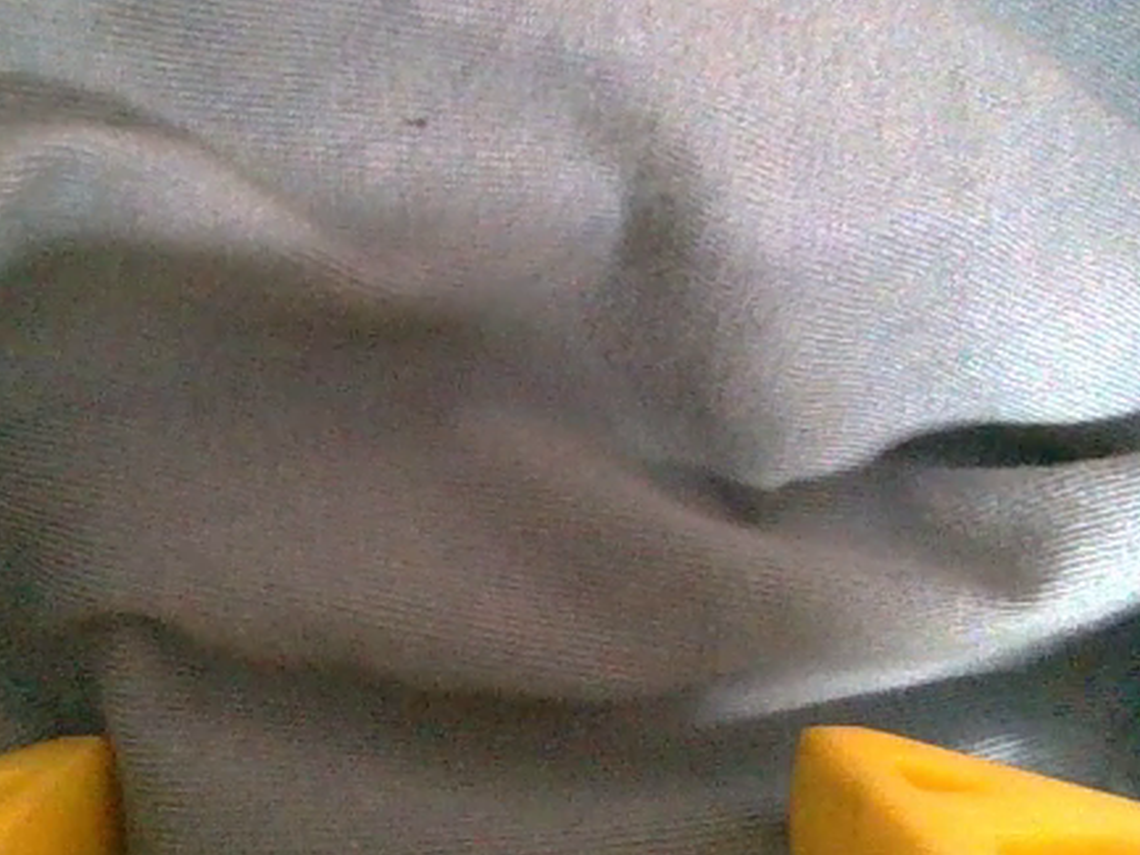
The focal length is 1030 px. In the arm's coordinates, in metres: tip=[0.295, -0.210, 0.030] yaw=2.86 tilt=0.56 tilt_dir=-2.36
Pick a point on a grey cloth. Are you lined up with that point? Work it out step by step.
Grey cloth: pixel (435, 303)
Where the gripper would land: (460, 779)
Gap right in the picture ≈ 0.000 m
Gap up in the picture ≈ 0.044 m
Picture right, in the arm's axes = (cos(yaw), sin(yaw)) = (cos(2.86), sin(2.86)) = (-0.961, 0.278)
Picture up, in the arm's axes = (-sin(yaw), cos(yaw)) = (-0.278, -0.961)
Move = gap right * picture right + gap up * picture up = 0.000 * (-0.961, 0.278) + 0.044 * (-0.278, -0.961) = (-0.012, -0.042) m
Target = tip + move = (0.295, -0.210) + (-0.012, -0.042) = (0.283, -0.252) m
Length of the move = sqrt((-0.012)^2 + (-0.042)^2) = 0.044 m
Lined up (within 0.02 m)? 0.044 >= 0.02, so no
